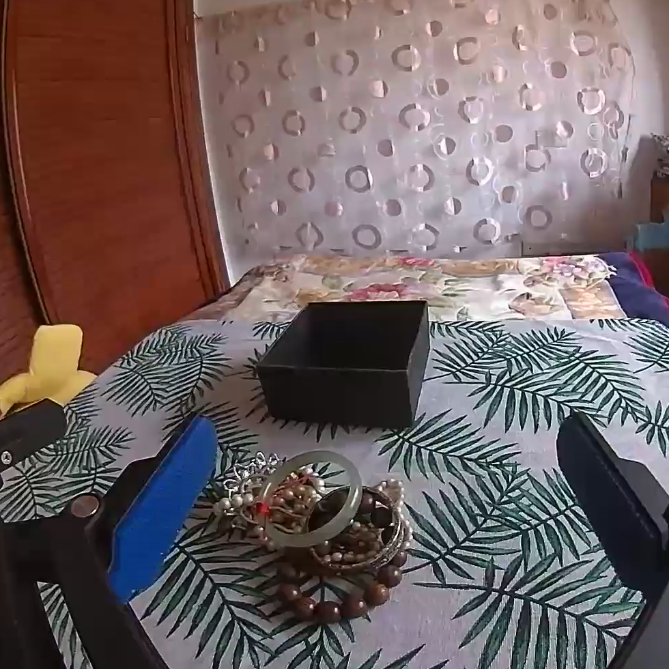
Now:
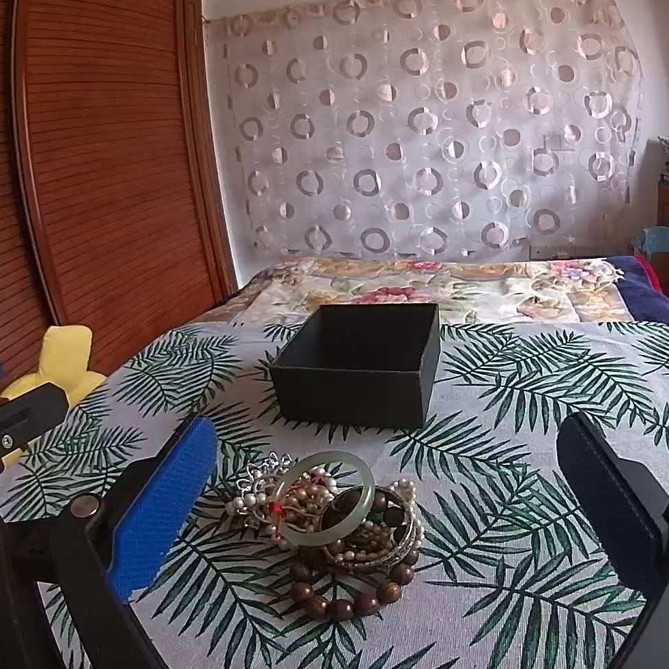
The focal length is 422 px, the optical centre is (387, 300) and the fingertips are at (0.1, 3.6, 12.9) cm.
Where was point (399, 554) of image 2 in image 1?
[387, 555]
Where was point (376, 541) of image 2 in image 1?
[364, 541]
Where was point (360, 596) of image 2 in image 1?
[347, 598]
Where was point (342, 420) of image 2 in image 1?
[330, 419]
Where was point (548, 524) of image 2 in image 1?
[538, 525]
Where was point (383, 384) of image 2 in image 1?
[371, 383]
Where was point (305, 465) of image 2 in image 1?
[292, 465]
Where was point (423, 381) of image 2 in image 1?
[412, 380]
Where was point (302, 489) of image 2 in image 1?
[289, 490]
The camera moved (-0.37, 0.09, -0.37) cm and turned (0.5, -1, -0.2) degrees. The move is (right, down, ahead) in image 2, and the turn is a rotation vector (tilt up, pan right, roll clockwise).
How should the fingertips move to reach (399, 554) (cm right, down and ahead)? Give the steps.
In image 1: (387, 555)
Lens distortion: too large to triangulate
Estimated depth ≈ 20.5 cm
Right of the camera ≈ 0.7 cm
Down from the camera ≈ 14.2 cm
Offset = (right, down, depth) - fingertips = (0.7, 14.2, 20.5) - (0.1, 3.6, 12.9) = (0.6, 10.6, 7.6) cm
Between the fingers? no
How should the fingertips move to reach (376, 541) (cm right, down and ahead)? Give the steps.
In image 1: (364, 541)
Lens distortion: too large to triangulate
Estimated depth ≈ 22.6 cm
Right of the camera ≈ -0.7 cm
Down from the camera ≈ 14.6 cm
Offset = (right, down, depth) - fingertips = (-0.7, 14.6, 22.6) - (0.1, 3.6, 12.9) = (-0.8, 11.0, 9.7) cm
Between the fingers? no
